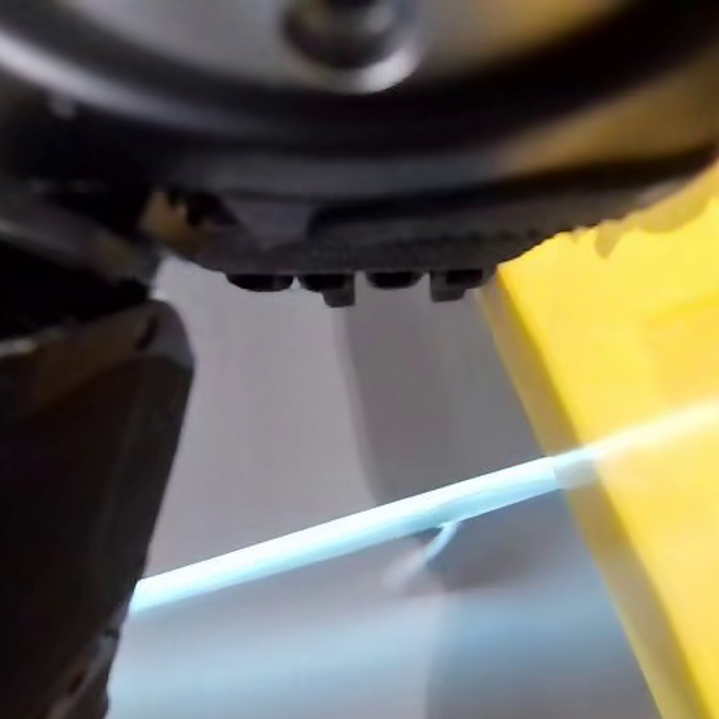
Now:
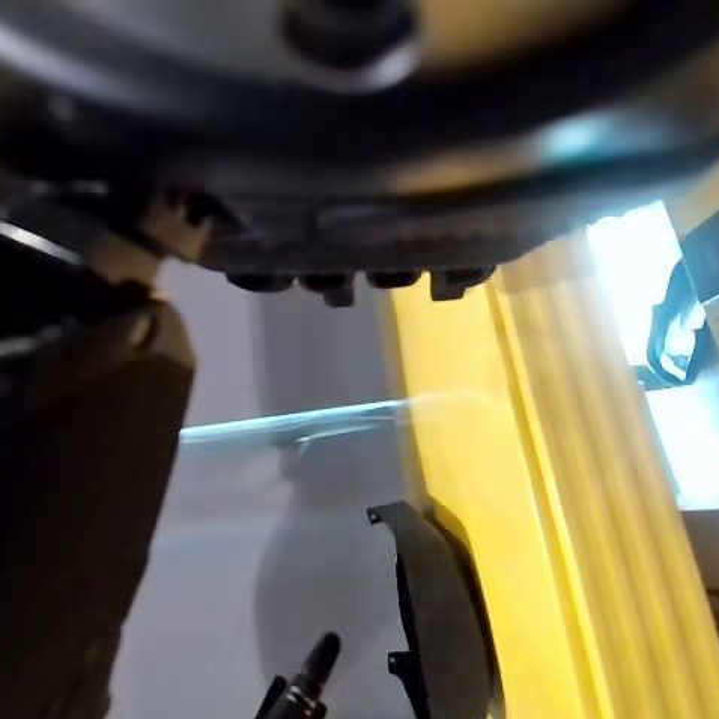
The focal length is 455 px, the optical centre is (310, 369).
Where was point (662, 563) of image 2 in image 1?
out of view
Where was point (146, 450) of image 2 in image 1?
on the gripper
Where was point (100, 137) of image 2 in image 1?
on the gripper
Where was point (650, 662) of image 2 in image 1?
out of view
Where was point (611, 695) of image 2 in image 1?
out of view
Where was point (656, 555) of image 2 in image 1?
out of view
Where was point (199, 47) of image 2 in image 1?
moved
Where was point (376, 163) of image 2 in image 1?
on the gripper
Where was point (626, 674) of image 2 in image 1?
out of view
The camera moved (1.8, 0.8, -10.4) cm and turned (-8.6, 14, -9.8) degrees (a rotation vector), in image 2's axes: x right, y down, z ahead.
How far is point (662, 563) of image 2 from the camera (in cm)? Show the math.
Same point in image 1: out of view, so can't triangulate
Depth ≈ 12.9 cm
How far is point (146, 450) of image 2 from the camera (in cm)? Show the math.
Same point in image 1: it moves with the camera, so can't triangulate
Depth ≈ 6.4 cm
